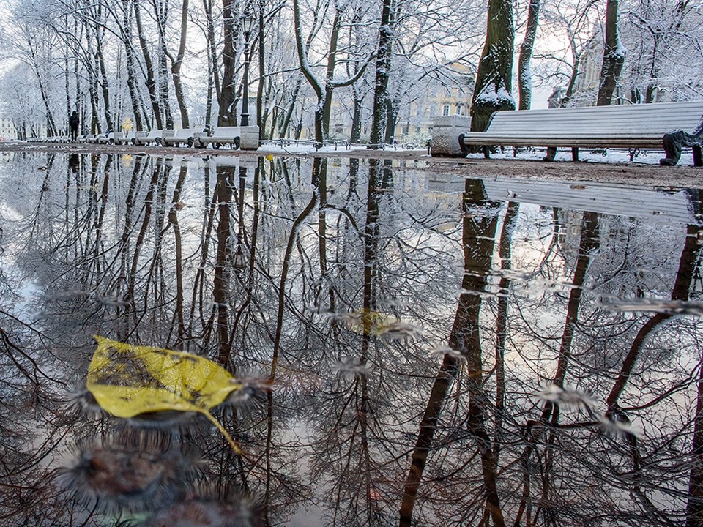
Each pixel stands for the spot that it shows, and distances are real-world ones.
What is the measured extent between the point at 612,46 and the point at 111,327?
735 inches

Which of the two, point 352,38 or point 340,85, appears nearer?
point 340,85

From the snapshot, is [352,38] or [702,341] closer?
[702,341]

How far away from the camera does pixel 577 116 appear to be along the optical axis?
34.7 feet

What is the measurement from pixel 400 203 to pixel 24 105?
67092mm

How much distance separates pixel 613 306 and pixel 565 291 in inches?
9.7

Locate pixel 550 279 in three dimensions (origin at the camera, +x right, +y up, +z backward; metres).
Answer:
(1.01, -0.08, -2.50)

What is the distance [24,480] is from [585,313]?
6.40ft

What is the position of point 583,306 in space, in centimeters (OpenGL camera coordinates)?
(100, -19, -213)

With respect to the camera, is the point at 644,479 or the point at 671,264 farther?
the point at 671,264

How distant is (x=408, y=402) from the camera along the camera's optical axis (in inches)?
53.1

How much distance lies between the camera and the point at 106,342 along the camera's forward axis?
1.62 metres

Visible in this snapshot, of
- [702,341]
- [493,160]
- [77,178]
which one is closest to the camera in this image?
[702,341]

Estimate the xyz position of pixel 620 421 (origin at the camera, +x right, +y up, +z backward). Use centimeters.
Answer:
(70, -41, -128)

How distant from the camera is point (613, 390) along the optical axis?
4.76ft

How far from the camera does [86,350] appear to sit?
5.14 ft

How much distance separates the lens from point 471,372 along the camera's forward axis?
1.52 meters

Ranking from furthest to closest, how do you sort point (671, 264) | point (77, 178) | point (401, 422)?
1. point (77, 178)
2. point (671, 264)
3. point (401, 422)

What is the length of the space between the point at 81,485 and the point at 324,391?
0.63 meters

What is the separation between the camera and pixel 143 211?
441 cm

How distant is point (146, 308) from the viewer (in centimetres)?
197

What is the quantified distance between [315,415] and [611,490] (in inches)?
27.2

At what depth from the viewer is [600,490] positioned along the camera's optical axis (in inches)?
41.0
